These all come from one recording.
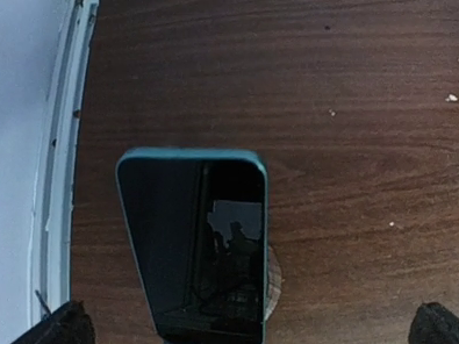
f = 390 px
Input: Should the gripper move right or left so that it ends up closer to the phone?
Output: left
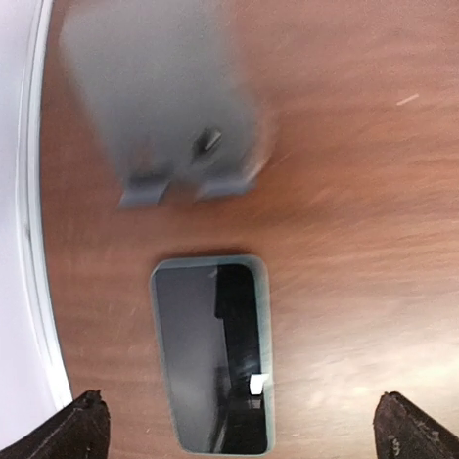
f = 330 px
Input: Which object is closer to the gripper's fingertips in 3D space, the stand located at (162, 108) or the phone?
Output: phone
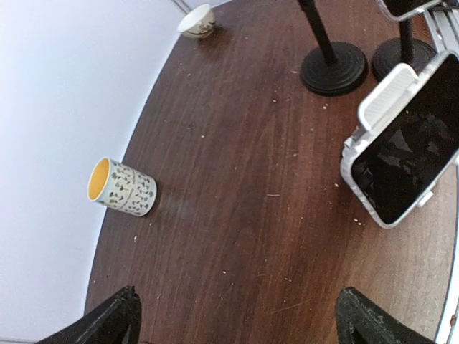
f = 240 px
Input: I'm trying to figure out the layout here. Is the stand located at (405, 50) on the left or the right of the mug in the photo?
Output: right
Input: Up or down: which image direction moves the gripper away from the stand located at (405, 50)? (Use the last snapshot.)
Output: down
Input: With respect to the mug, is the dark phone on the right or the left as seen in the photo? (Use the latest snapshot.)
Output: right
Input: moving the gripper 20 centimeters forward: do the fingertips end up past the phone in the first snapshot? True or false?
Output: True.
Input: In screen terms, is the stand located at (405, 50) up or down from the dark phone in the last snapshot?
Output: up
